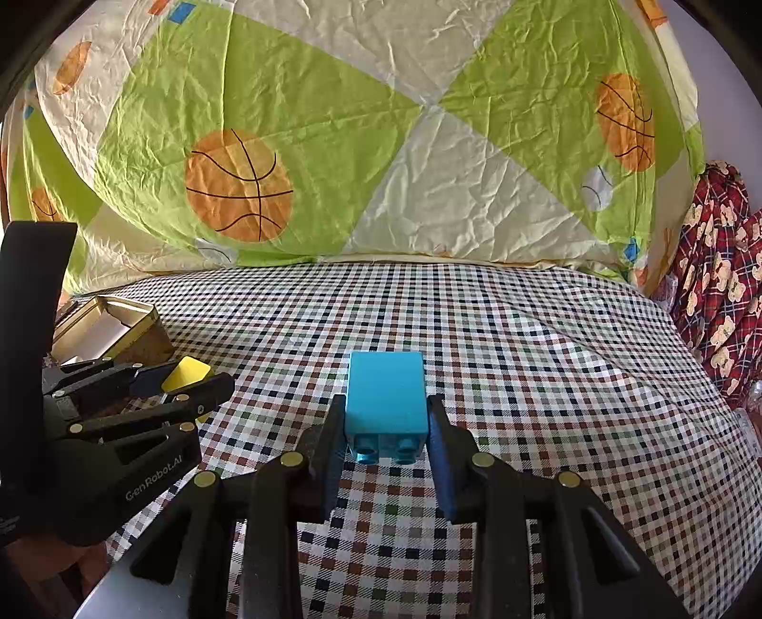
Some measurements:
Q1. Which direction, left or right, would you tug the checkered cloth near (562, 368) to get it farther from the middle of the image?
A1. Right

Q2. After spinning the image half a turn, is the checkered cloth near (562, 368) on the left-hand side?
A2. Yes

